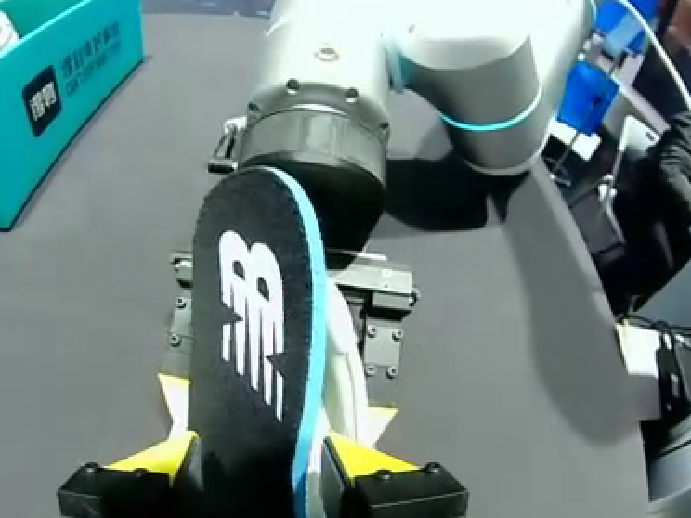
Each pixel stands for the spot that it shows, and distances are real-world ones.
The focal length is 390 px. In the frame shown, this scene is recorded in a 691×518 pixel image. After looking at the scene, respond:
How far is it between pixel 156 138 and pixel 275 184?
0.325 m

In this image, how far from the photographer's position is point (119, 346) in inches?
8.79

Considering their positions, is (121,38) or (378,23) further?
(121,38)

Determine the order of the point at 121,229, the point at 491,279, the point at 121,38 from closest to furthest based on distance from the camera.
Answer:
the point at 121,229 < the point at 491,279 < the point at 121,38

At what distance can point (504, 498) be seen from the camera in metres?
0.219

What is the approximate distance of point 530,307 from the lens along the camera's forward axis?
33.5cm

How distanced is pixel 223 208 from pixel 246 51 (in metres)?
0.541

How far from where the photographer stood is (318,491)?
9.7cm

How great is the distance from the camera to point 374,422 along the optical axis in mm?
182

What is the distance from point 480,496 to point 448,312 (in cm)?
14.4

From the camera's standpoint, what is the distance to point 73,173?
0.310m

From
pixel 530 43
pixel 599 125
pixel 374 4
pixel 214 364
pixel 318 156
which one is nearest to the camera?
pixel 214 364

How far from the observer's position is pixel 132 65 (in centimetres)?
45.1

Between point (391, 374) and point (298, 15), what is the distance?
23.9 cm

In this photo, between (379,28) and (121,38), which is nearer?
(379,28)

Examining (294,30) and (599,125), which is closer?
(294,30)

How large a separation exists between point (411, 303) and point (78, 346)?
0.705 feet

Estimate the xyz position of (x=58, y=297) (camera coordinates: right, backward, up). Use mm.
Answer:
(-208, -231, -25)

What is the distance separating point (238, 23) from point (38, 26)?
0.374 meters

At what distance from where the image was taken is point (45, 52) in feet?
0.804

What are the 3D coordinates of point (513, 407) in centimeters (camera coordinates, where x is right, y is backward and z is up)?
(13.2, -26.6, -10.8)

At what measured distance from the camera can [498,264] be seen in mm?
359

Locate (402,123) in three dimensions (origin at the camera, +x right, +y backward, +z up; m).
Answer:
(0.077, -0.488, 0.175)
